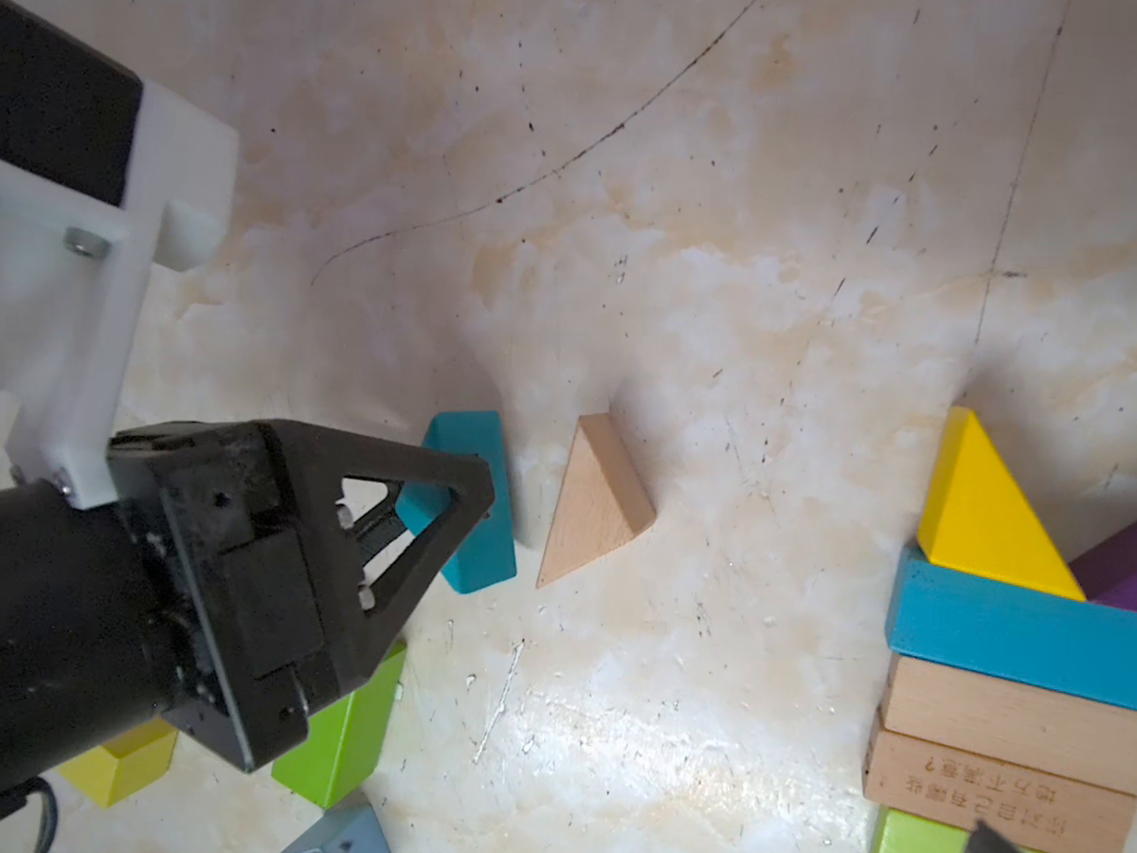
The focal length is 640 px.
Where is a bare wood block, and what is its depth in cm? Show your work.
Location: (1055, 733)
Opposite edges: (1012, 762), (1032, 686)
Apparent size = √((1032 - 1012)² + (762 - 686)²) = 79 px
True size ≈ 2.4 cm
Depth = focal length · true size / apparent size = 640 · 2.4 / 79 = 19.4 cm
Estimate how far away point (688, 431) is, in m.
0.22
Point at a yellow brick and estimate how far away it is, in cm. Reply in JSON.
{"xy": [980, 527], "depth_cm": 17.8}
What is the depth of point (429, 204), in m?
0.24
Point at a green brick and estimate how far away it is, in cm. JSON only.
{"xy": [329, 764], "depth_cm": 25.1}
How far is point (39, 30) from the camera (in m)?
0.13
